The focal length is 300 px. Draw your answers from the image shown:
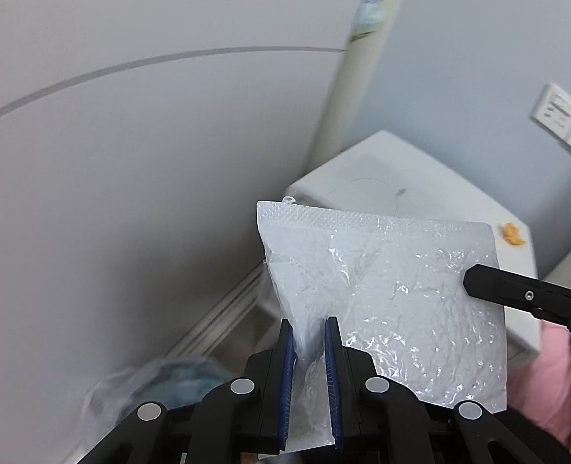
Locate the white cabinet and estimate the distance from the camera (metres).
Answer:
(409, 177), 0.451 metres

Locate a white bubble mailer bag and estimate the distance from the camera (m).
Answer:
[384, 306], 0.147 m

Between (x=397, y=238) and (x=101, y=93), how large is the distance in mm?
241

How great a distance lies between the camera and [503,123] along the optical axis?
461 millimetres

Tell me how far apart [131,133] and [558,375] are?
632mm

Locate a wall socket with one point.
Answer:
(568, 124)

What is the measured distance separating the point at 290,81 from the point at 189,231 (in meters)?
0.264

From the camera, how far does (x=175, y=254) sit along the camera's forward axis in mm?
417

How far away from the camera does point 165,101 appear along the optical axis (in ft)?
0.843

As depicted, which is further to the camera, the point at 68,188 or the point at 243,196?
the point at 243,196

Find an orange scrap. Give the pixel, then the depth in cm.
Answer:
(511,232), 40.6 cm

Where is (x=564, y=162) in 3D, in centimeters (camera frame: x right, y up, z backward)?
(55.5, 15.6, -40.9)

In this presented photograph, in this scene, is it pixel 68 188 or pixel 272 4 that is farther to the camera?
pixel 272 4

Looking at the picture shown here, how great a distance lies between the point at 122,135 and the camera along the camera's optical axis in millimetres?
236

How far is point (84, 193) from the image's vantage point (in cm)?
22.9

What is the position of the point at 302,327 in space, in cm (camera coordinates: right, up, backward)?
(0.7, -4.2, -12.9)

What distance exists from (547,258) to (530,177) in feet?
0.676

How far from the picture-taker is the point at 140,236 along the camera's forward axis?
0.329 meters

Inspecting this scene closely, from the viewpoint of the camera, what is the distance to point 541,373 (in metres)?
0.295

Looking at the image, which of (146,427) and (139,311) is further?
(139,311)

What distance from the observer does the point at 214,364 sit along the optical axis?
381 mm
